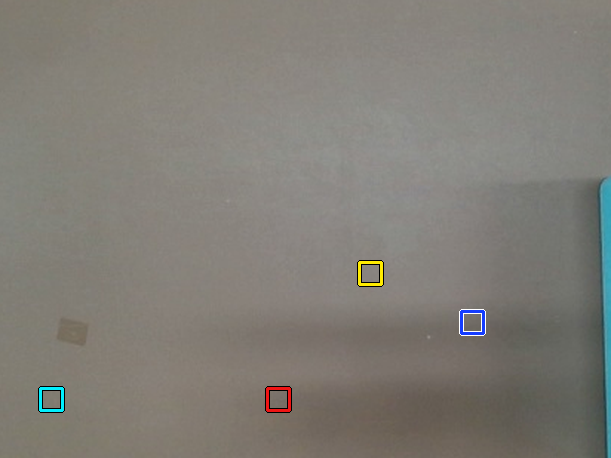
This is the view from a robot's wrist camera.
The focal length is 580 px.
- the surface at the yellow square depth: 54.8 cm
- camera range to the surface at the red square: 56.0 cm
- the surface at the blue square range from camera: 53.5 cm
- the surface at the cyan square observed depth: 59.1 cm
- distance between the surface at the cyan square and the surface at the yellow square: 34.3 cm
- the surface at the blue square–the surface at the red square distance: 20.5 cm
